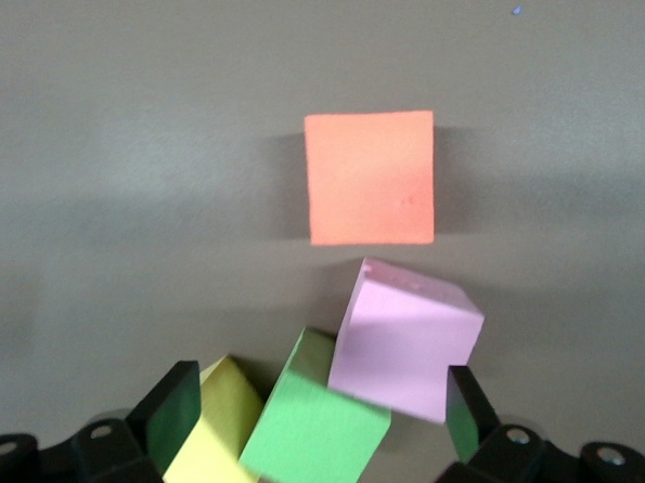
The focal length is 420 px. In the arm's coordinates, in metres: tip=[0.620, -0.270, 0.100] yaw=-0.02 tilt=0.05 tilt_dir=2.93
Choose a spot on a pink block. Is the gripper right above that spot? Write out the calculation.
Pink block: pixel (410, 325)
Going straight down, the gripper lands at: (336, 337)
Gap right in the picture ≈ 0.038 m
Gap up in the picture ≈ 0.011 m
Picture right, in the arm's axes = (cos(yaw), sin(yaw)) = (cos(-0.02), sin(-0.02)) = (1.000, -0.020)
Picture up, in the arm's axes = (-sin(yaw), cos(yaw)) = (0.020, 1.000)
Move = gap right × picture right + gap up × picture up = 0.038 × (1.000, -0.020) + 0.011 × (0.020, 1.000) = (0.038, 0.010) m
New position = tip + move = (0.620, -0.270) + (0.038, 0.010) = (0.658, -0.260) m
Distance to move = √(0.038² + 0.010²) = 0.039 m
Lined up (within 0.02 m)? 0.039 ≥ 0.02, so no
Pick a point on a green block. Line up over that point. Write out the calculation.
Green block: pixel (317, 434)
Going straight down, the gripper lands at: (336, 337)
Gap right in the picture ≈ -0.011 m
Gap up in the picture ≈ -0.049 m
Picture right, in the arm's axes = (cos(yaw), sin(yaw)) = (cos(-0.02), sin(-0.02)) = (1.000, -0.020)
Picture up, in the arm's axes = (-sin(yaw), cos(yaw)) = (0.020, 1.000)
Move = gap right × picture right + gap up × picture up = -0.011 × (1.000, -0.020) + (-0.049) × (0.020, 1.000) = (-0.012, -0.049) m
New position = tip + move = (0.620, -0.270) + (-0.012, -0.049) = (0.608, -0.319) m
Distance to move = √((-0.012)² + (-0.049)²) = 0.050 m
Lined up before moving (within 0.02 m)? 0.050 ≥ 0.02, so no
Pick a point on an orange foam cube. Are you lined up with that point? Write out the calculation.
Orange foam cube: pixel (370, 162)
Going straight down, the gripper lands at: (336, 337)
Gap right in the picture ≈ 0.019 m
Gap up in the picture ≈ 0.089 m
Picture right, in the arm's axes = (cos(yaw), sin(yaw)) = (cos(-0.02), sin(-0.02)) = (1.000, -0.020)
Picture up, in the arm's axes = (-sin(yaw), cos(yaw)) = (0.020, 1.000)
Move = gap right × picture right + gap up × picture up = 0.019 × (1.000, -0.020) + 0.089 × (0.020, 1.000) = (0.021, 0.089) m
New position = tip + move = (0.620, -0.270) + (0.021, 0.089) = (0.641, -0.181) m
Distance to move = √(0.021² + 0.089²) = 0.091 m
Lined up (within 0.02 m)? 0.091 ≥ 0.02, so no
